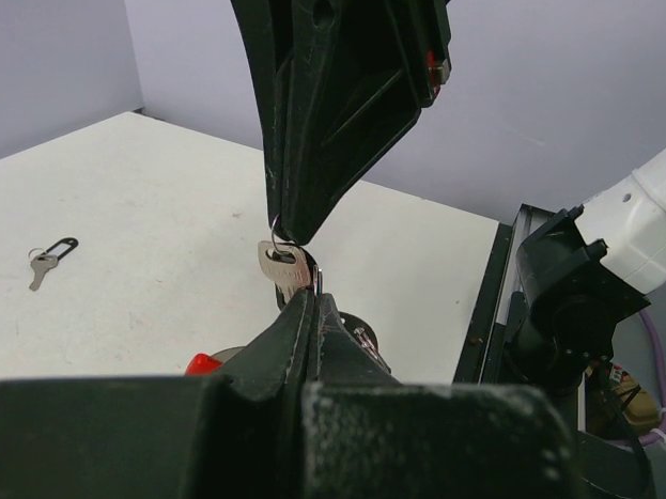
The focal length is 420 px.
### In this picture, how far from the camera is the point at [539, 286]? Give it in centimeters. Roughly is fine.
Approximately 31 cm.

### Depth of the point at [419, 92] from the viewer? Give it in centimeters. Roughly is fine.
Approximately 17 cm.

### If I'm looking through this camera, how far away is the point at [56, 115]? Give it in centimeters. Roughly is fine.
Approximately 68 cm.

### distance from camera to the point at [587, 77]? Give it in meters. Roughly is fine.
Approximately 0.50 m.

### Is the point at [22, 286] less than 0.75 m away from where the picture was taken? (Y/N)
Y.

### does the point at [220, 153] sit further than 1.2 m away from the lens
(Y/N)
N.

